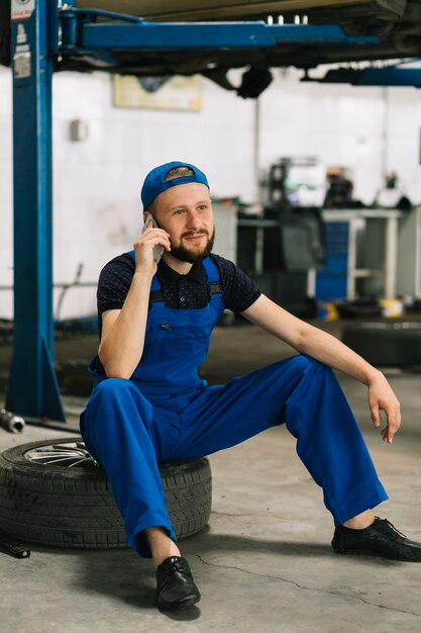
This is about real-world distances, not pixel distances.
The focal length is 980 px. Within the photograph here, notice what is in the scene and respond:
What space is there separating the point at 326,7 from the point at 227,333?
4.76 metres

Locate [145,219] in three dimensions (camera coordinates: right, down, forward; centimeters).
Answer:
(-17, -25, 257)

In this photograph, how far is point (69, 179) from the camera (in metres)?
8.90

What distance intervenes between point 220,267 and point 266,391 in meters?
0.37

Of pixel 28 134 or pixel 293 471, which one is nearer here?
pixel 293 471

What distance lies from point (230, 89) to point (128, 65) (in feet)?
2.04

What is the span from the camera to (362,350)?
6.34 meters

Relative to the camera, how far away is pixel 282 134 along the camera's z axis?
10.6 metres

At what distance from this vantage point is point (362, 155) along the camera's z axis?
444 inches

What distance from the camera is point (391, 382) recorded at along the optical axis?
229 inches

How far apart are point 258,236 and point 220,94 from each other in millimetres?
1532

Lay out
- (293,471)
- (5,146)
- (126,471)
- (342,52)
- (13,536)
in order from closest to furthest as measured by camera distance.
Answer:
(126,471) < (13,536) < (293,471) < (342,52) < (5,146)

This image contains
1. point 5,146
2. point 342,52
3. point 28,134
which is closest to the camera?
point 28,134

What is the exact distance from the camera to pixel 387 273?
1087 centimetres

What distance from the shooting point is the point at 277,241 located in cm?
956

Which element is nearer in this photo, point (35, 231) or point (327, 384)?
point (327, 384)

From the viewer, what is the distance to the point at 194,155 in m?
9.82

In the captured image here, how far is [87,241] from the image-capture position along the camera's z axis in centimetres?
901

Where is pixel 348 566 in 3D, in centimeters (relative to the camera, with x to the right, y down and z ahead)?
(35, 64, 248)

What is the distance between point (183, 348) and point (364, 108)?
30.2ft

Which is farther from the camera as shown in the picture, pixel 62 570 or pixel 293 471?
pixel 293 471

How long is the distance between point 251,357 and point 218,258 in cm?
432

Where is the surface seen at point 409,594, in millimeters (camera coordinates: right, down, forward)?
(464, 647, 2279)
